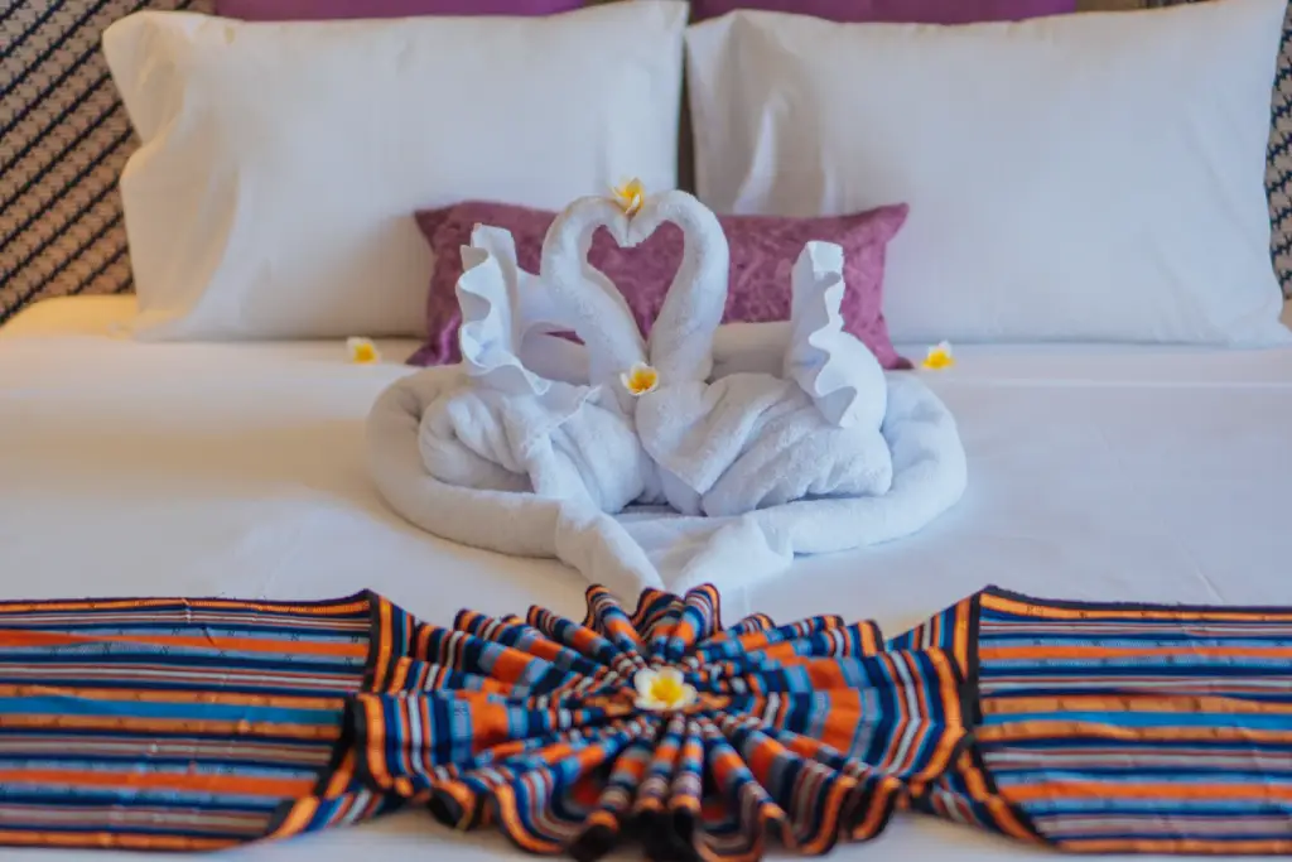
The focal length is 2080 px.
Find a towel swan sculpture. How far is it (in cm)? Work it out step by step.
Location: (656, 418)
Edges: (382, 391), (962, 453)
Span in pixels = sqrt((962 - 382)^2 + (453 - 391)^2) = 583 px
Actual span ≈ 58.9 cm
Distance from the camera = focal length * actual span / span in pixels = 2080 * 58.9 / 583 = 210.1 cm
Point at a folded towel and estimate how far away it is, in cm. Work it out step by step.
Location: (661, 528)
Edges: (382, 496), (946, 506)
Span in pixels = sqrt((946 - 382)^2 + (506 - 496)^2) = 564 px
Actual span ≈ 55.2 cm
Distance from the camera = focal length * actual span / span in pixels = 2080 * 55.2 / 564 = 203.6 cm
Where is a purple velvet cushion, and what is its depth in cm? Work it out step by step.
Location: (661, 260)
Edges: (437, 264), (882, 268)
Span in pixels = sqrt((882 - 437)^2 + (268 - 264)^2) = 445 px
Actual span ≈ 53.9 cm
Distance from the camera = focal length * actual span / span in pixels = 2080 * 53.9 / 445 = 251.9 cm
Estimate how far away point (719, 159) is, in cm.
276.6
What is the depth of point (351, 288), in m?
2.65
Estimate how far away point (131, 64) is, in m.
2.73
